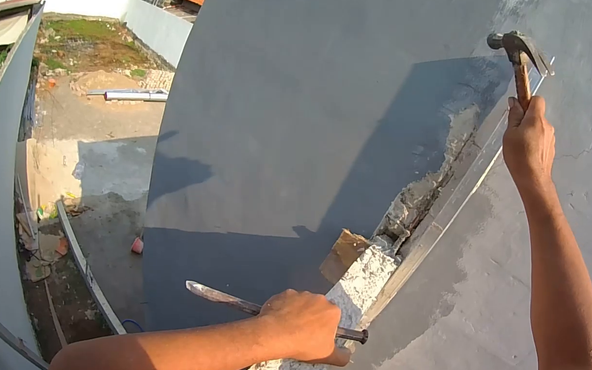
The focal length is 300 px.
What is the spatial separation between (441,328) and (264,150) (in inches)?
25.61

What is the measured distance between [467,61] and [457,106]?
10.1 cm

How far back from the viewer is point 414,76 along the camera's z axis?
0.561m

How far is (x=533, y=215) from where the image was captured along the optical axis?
27.8 centimetres

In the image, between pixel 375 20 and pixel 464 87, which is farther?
pixel 375 20

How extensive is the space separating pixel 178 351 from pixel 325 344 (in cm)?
17.8

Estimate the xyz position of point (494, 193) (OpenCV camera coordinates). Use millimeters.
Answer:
(390, 14, 496)

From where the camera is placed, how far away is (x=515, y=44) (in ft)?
0.920

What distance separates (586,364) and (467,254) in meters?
0.408

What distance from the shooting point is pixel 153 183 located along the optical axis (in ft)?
3.857

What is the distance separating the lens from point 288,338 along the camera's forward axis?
302 mm

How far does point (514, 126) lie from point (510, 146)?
1.13 inches

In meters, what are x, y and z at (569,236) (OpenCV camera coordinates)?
(0.315, 0.059, 0.235)

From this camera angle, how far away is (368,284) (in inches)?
20.44

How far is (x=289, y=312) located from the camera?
1.092 feet

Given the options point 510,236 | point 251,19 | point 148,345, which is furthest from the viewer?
point 251,19

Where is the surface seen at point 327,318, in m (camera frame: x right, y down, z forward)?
(0.034, 0.167, 0.348)

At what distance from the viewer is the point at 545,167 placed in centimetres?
28.5

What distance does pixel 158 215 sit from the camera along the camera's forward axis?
1183 millimetres

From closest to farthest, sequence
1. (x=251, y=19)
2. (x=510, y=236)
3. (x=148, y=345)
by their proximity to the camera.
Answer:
(x=148, y=345)
(x=510, y=236)
(x=251, y=19)

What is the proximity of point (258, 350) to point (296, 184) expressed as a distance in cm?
52.9

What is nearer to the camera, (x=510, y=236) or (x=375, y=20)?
(x=510, y=236)
